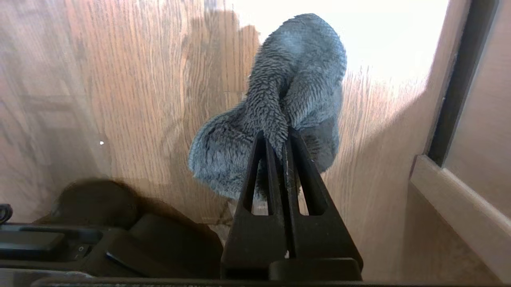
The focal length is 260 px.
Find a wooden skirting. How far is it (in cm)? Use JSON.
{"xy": [459, 207], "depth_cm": 37.4}
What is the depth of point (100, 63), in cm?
44.6
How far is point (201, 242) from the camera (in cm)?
52.7
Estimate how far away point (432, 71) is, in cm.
43.6
